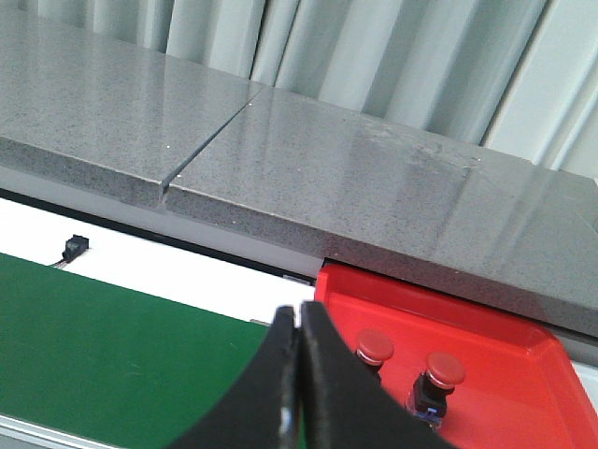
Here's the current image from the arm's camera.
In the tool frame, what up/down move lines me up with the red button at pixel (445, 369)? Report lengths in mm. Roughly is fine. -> down: 214
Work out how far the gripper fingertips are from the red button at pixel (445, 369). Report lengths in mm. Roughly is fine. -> 358
